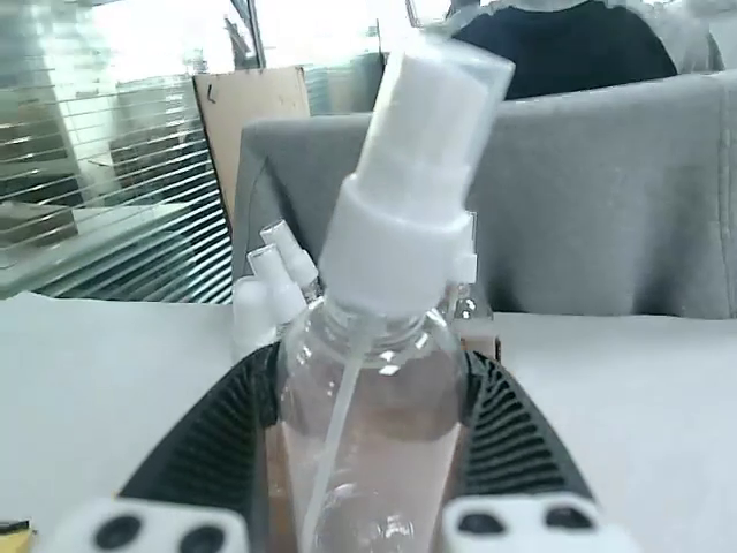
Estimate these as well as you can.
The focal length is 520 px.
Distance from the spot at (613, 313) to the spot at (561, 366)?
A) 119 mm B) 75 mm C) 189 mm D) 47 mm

A) 119 mm

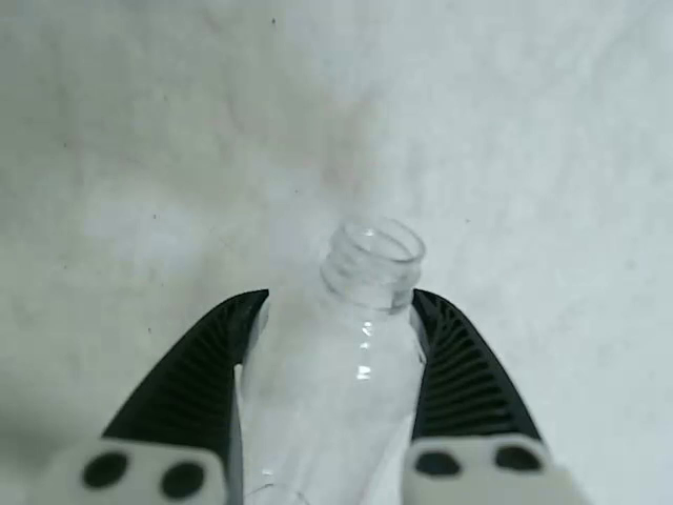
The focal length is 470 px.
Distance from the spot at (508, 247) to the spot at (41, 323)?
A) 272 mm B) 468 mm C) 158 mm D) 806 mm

C) 158 mm

